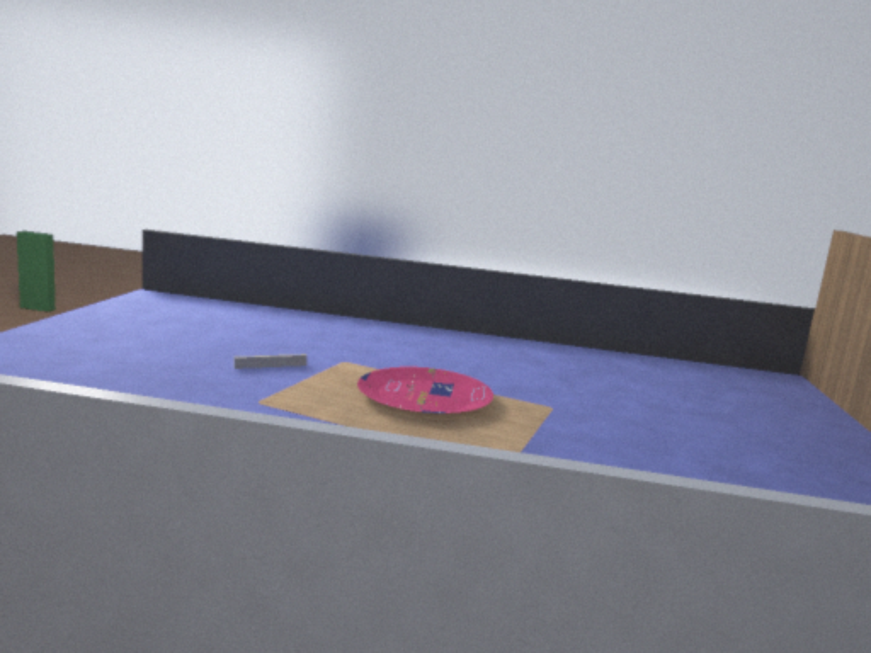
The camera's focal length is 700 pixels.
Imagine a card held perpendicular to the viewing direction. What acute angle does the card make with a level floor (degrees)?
~76°.

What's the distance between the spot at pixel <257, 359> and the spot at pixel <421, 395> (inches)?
~11.8 in.

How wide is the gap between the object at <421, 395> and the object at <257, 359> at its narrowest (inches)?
~5.1 in.

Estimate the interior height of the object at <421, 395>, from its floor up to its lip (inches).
~0.5 in.

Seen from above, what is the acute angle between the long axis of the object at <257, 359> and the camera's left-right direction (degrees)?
~25°.

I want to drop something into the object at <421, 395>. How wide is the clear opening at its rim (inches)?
~8.7 in.

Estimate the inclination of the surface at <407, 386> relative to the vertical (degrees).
~89°.

